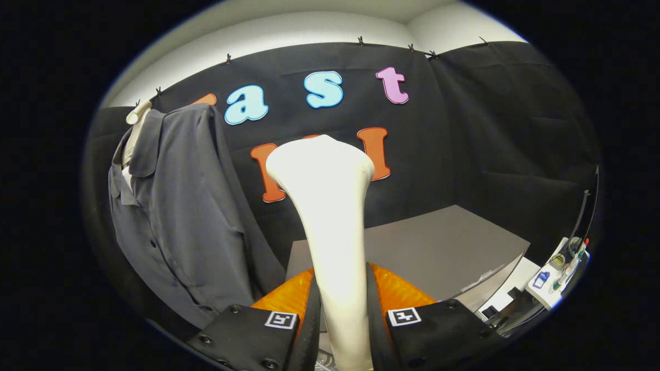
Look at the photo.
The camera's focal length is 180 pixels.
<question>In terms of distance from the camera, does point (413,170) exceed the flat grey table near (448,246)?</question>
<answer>Yes.</answer>
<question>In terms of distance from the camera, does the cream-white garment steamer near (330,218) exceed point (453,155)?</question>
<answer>No.</answer>
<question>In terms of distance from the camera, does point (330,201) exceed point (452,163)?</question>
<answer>No.</answer>
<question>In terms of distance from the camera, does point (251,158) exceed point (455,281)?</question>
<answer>Yes.</answer>
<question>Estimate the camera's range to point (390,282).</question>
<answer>9.9 centimetres.</answer>
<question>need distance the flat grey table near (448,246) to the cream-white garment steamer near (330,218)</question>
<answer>39.2 centimetres.</answer>
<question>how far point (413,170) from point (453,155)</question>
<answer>35.9 centimetres.</answer>
